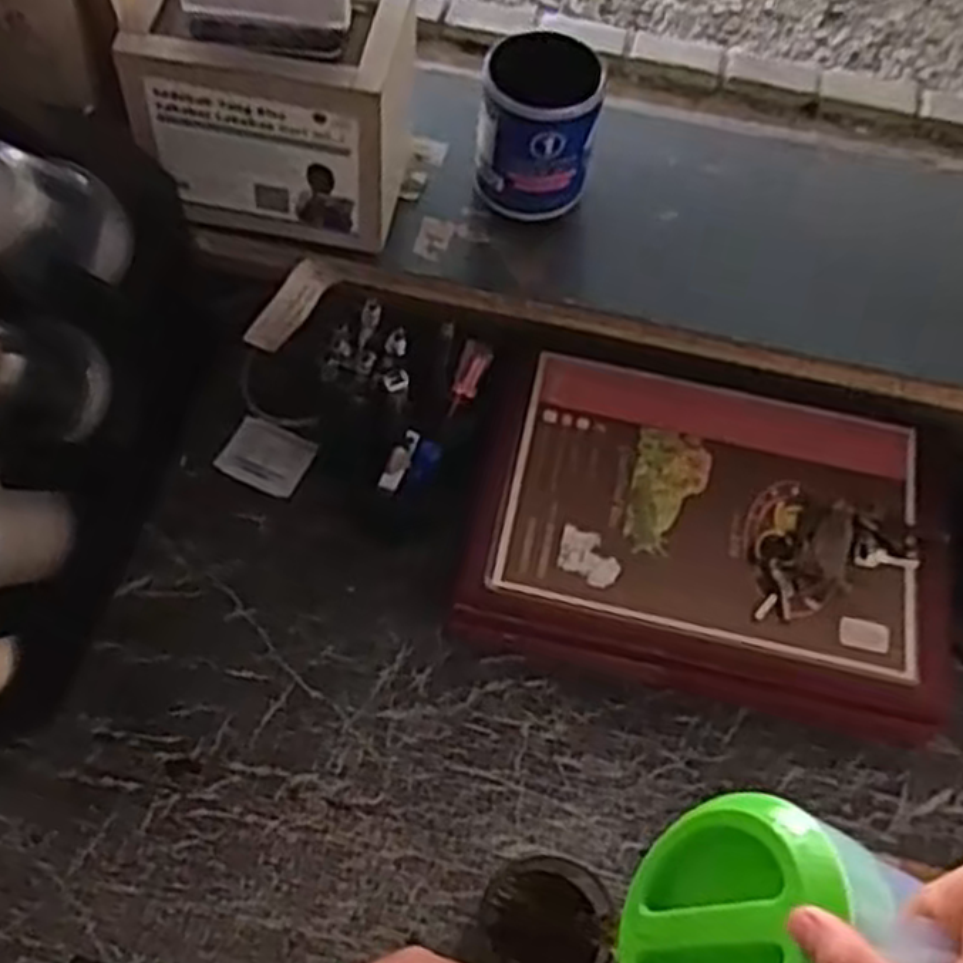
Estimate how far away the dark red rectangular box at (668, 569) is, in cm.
80.9
